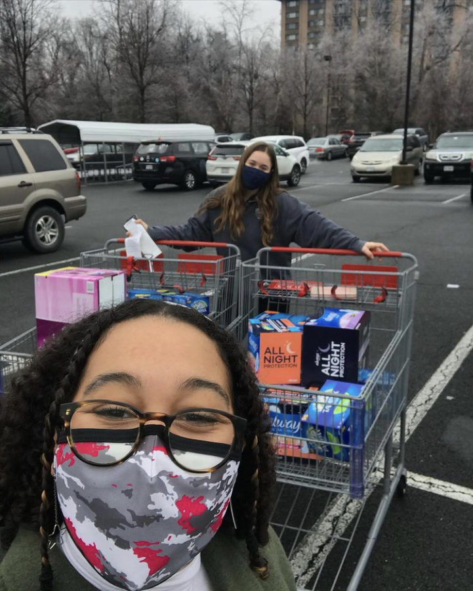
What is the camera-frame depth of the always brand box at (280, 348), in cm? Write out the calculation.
Opposite edges: (276, 312), (276, 385)
True span across the line of sight ~ 35.4 cm
Span in pixels = 385 - 312 = 73 px
Focal length ~ 570 px
Depth = focal length * true span / span in pixels = 570 * 35.4 / 73 = 276.4 cm
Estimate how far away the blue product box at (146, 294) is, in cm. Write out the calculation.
Opposite edges: (127, 293), (161, 294)
True span across the line of sight ~ 19.1 cm
Span in pixels = sqrt((161 - 127)**2 + (294 - 293)**2) = 34 px
Depth = focal length * true span / span in pixels = 570 * 19.1 / 34 = 320.2 cm
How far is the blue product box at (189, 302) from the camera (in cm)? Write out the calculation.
Opposite edges: (162, 294), (209, 310)
True span across the line of sight ~ 27.9 cm
Span in pixels = sqrt((209 - 162)**2 + (310 - 294)**2) = 50 px
Depth = focal length * true span / span in pixels = 570 * 27.9 / 50 = 318.1 cm
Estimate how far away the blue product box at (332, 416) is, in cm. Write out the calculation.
Opposite edges: (332, 380), (332, 458)
True span across the line of sight ~ 31.6 cm
Span in pixels = 458 - 380 = 78 px
Depth = focal length * true span / span in pixels = 570 * 31.6 / 78 = 230.9 cm
